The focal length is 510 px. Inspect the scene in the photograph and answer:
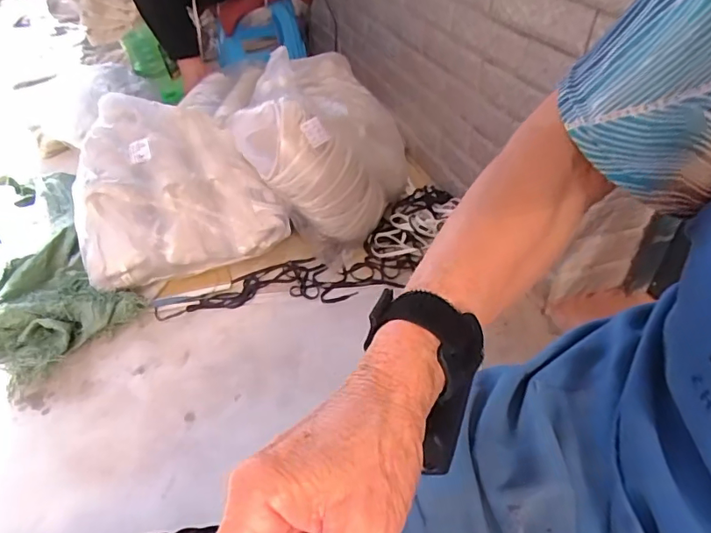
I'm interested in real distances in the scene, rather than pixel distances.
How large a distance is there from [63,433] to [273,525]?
73.5 cm

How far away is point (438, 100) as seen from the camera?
110.4 centimetres

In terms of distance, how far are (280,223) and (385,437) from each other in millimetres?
892

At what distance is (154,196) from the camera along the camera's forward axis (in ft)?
3.24

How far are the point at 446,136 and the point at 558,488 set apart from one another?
944 millimetres

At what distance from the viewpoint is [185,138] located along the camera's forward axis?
1.05 metres

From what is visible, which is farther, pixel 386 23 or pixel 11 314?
pixel 386 23

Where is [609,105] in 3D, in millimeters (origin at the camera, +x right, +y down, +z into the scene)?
(133, -84, 275)

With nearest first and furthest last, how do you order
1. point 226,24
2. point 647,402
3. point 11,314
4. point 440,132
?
point 647,402 → point 11,314 → point 440,132 → point 226,24

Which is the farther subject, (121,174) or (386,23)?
(386,23)

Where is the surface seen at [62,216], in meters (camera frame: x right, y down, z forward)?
(-0.776, -0.131, 1.296)

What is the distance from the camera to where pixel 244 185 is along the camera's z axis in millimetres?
1046

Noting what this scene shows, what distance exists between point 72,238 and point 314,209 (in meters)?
0.56

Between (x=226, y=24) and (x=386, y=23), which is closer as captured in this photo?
(x=386, y=23)

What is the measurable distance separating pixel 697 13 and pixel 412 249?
0.84 metres

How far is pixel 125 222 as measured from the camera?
977 mm

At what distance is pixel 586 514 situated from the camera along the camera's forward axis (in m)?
0.28

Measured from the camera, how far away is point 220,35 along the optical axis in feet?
7.55

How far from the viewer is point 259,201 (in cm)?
105.4

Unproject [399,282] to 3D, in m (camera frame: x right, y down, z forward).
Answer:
(0.086, 0.032, 1.015)

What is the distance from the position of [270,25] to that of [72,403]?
187.6 cm

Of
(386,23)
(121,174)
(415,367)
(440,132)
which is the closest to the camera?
(415,367)

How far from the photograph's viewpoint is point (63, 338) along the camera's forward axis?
85.9 cm
